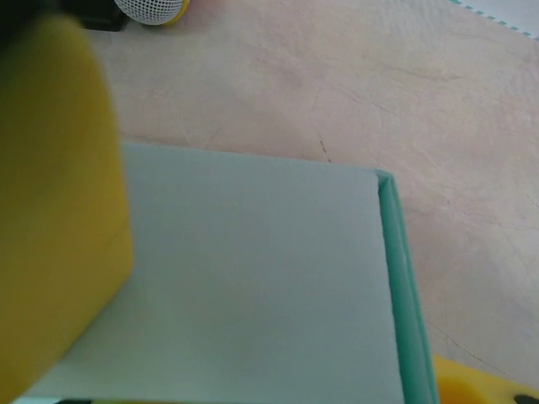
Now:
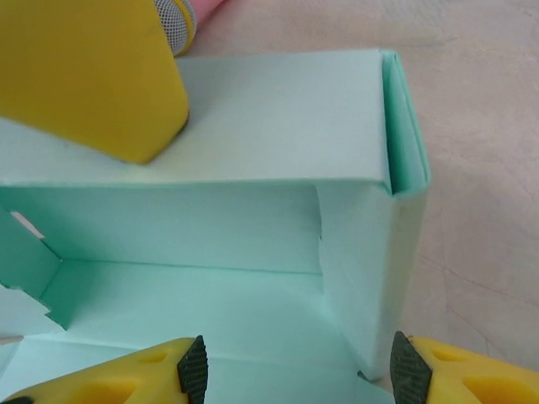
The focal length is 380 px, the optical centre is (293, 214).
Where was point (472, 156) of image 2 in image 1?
[473, 214]
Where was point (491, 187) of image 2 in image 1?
[491, 252]
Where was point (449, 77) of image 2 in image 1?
[453, 120]
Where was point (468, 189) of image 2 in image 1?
[470, 250]
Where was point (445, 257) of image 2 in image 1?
[448, 324]
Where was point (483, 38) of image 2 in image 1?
[485, 84]
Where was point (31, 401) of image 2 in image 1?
on the gripper
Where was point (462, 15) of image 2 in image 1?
[465, 53]
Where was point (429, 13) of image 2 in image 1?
[435, 42]
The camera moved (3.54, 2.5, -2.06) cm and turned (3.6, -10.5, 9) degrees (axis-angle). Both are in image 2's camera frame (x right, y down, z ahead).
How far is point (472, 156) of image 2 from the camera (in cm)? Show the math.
Match in image 1: (473, 214)
Lens distortion: small
Corrected for the turn = (473, 214) rotated by (-3.6, 10.5, -9) degrees = (567, 202)
Parallax in x = 567 - 472 = 95 px
Pixels from centre = 567 - 293 = 274 px
Depth = (focal length × move right - pixels from centre × move ahead) / parallax = (380 × 3.54 - 274 × (-2.06)) / 95 = (1345.2 - (-564.44)) / 95 = 1909.64 / 95 = 20.1 cm
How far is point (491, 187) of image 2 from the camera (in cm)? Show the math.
Match in image 1: (491, 252)
Lens distortion: small
Corrected for the turn = (491, 252) rotated by (-3.6, 10.5, -9) degrees = (598, 241)
Parallax in x = 598 - 491 = 107 px
Pixels from centre = 598 - 293 = 305 px
Depth = (focal length × move right - pixels from centre × move ahead) / parallax = (380 × 3.54 - 305 × (-2.06)) / 107 = (1345.2 - (-628.3)) / 107 = 1973.5 / 107 = 18.4 cm
